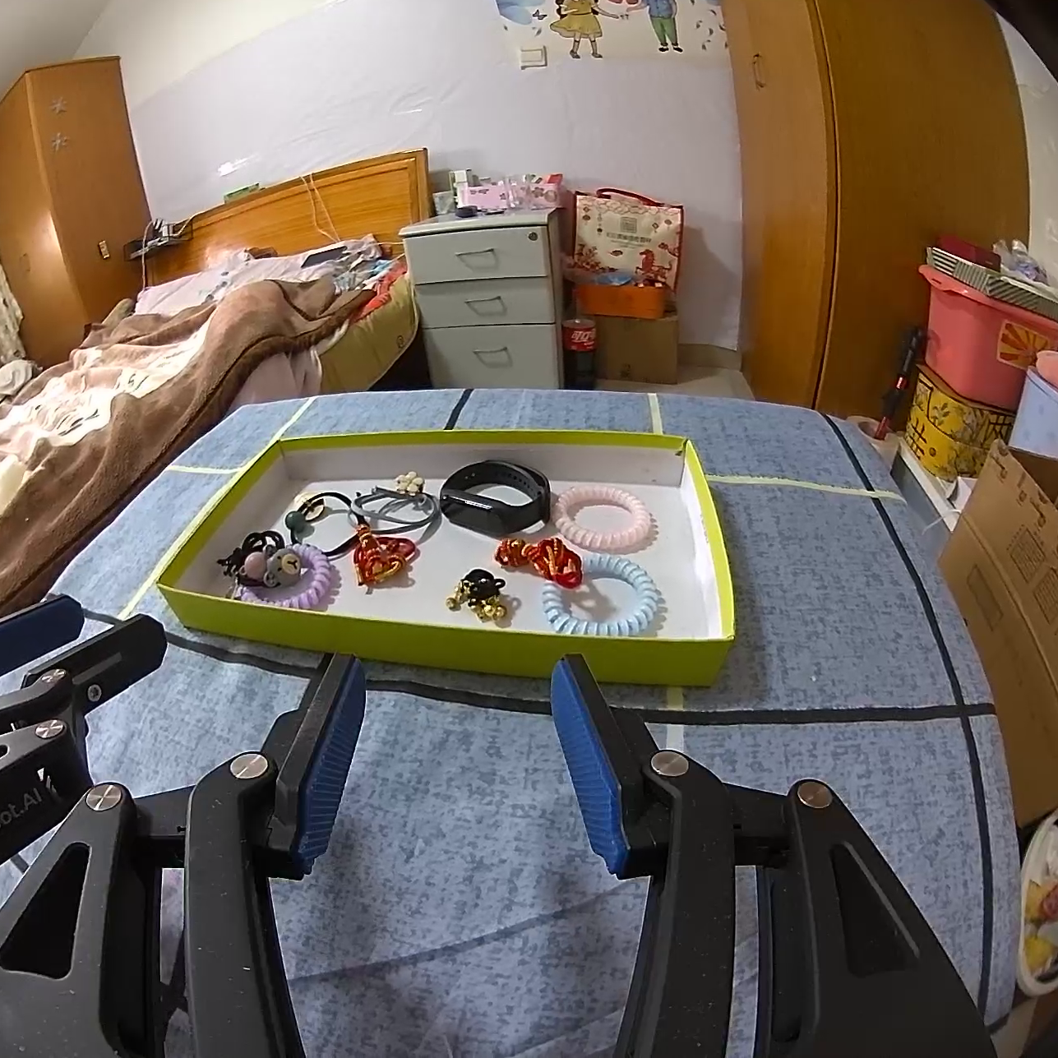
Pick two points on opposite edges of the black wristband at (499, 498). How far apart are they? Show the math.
True size ≈ 6.1 cm
Edge pixels: (440, 498), (550, 498)
Size in pixels = 550 - 440 = 110 px
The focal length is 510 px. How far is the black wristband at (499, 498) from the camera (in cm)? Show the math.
Depth = focal length · true size / size in pixels = 510 · 6.1 / 110 = 28.3 cm
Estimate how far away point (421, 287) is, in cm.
126.6
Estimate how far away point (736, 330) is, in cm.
147.0
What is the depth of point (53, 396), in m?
1.062
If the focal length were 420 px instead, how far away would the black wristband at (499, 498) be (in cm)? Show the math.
Depth = focal length · true size / size in pixels = 420 · 6.1 / 110 = 23.3 cm
